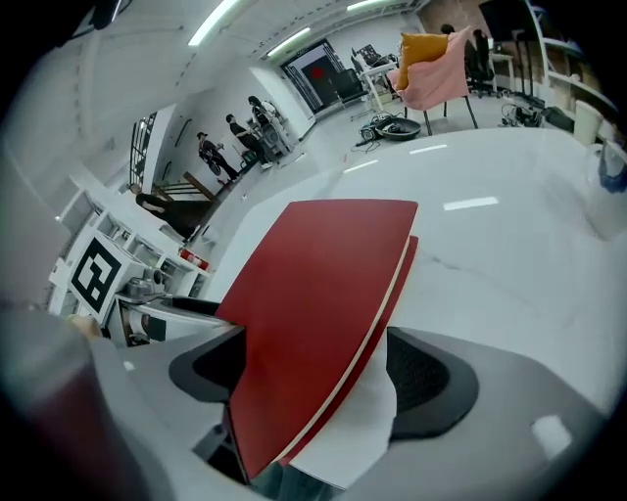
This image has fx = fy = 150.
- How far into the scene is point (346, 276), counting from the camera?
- Approximately 0.106 m
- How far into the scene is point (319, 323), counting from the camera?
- Approximately 0.102 m
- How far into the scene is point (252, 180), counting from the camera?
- Approximately 3.056 m
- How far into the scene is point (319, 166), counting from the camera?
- Approximately 1.543 m
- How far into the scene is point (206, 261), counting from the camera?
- Approximately 1.871 m
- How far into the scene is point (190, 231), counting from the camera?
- Approximately 2.800 m
